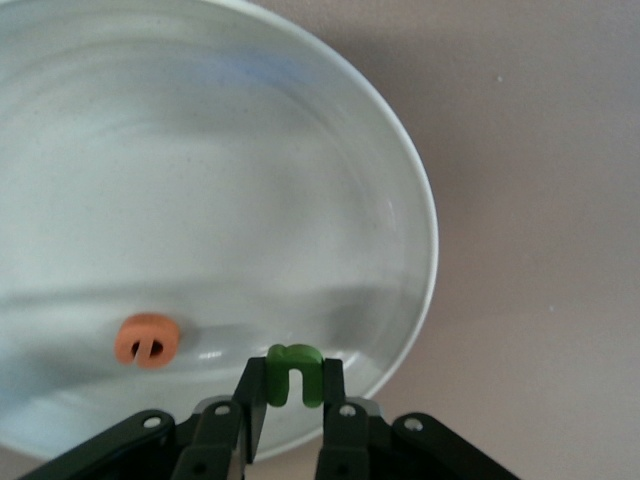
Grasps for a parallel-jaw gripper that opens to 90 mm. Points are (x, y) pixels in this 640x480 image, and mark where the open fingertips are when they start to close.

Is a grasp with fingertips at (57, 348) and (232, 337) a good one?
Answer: Yes

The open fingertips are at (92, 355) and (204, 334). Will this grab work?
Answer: Yes

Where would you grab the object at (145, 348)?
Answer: [[84, 354], [210, 335]]

